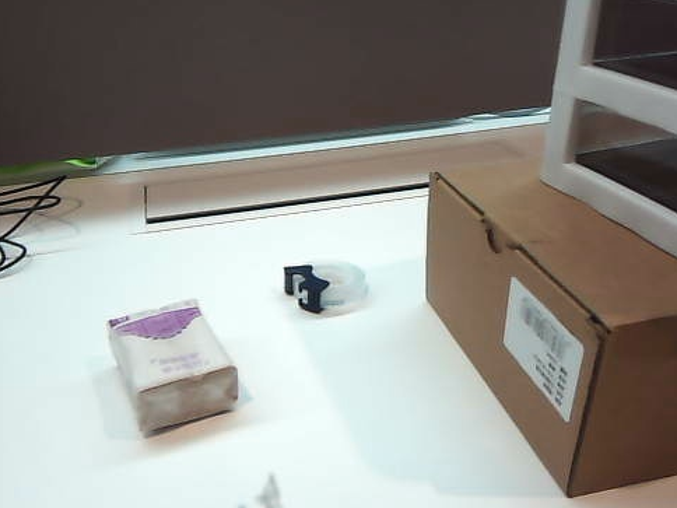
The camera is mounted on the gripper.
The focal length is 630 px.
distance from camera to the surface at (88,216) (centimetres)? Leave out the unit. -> 55.7
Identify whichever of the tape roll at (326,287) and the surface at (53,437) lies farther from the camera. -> tape roll at (326,287)
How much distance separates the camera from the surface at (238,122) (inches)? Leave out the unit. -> 25.8
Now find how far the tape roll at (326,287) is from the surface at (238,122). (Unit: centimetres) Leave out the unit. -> 30.4
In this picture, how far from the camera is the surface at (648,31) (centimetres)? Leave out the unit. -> 30.2
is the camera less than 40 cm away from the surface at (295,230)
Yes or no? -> No
